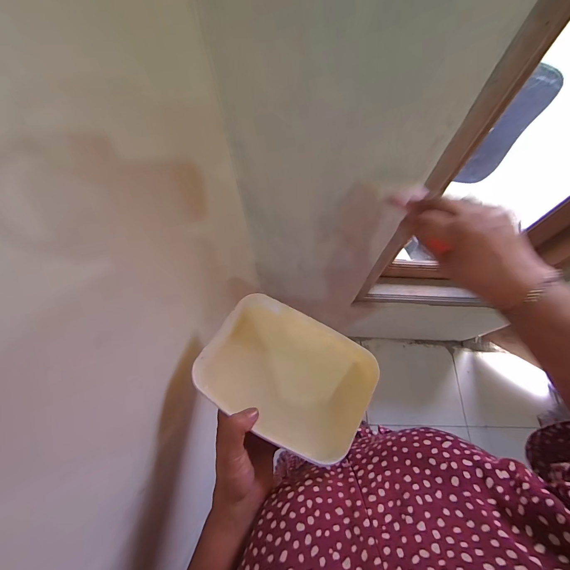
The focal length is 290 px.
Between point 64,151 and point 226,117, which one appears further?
point 226,117

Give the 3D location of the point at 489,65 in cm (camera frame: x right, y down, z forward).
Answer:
(19.6, -21.1, 28.3)

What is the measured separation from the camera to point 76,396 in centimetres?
19.5

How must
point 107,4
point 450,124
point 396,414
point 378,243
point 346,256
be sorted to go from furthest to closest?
point 396,414 → point 346,256 → point 378,243 → point 450,124 → point 107,4

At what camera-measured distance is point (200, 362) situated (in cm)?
33.9

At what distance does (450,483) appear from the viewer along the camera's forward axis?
259 millimetres

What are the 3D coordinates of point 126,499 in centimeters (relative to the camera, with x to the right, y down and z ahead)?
(-15.2, 20.5, 28.2)

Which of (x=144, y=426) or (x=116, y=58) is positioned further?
(x=144, y=426)

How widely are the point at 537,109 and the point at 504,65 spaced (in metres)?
0.651

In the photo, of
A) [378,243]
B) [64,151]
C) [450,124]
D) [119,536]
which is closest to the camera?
[64,151]

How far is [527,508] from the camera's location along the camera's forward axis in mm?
216

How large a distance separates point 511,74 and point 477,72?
0.051m

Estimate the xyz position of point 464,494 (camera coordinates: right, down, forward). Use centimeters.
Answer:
(15.2, 17.7, 24.9)

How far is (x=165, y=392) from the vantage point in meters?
0.328

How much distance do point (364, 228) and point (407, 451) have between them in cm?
36.6

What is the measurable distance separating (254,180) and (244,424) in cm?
32.9

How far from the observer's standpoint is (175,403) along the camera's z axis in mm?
360

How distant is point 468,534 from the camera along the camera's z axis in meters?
0.221

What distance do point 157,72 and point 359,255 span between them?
47.8cm

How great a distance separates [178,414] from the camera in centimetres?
37.6

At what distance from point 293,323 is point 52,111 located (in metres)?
0.306

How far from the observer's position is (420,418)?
1.158 metres

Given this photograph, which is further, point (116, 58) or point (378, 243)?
point (378, 243)
